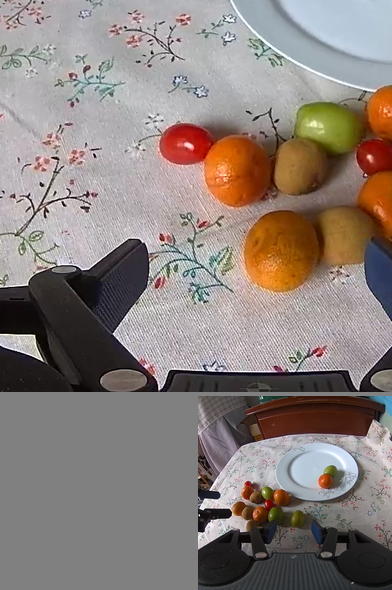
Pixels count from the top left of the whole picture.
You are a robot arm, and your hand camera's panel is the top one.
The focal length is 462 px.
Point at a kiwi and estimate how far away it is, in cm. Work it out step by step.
Location: (345, 234)
Opposite edges: (344, 206), (354, 263)
Size in the image = sqrt((354 - 344)^2 + (263 - 206)^2) = 58 px
Real size: about 2.5 cm
Distance from the camera = focal length * real size / size in the image = 462 * 2.5 / 58 = 19.9 cm
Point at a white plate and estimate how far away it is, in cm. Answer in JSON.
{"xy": [321, 42], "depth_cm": 28.3}
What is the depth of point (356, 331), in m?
0.186
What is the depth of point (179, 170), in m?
0.231
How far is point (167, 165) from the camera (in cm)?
23.2
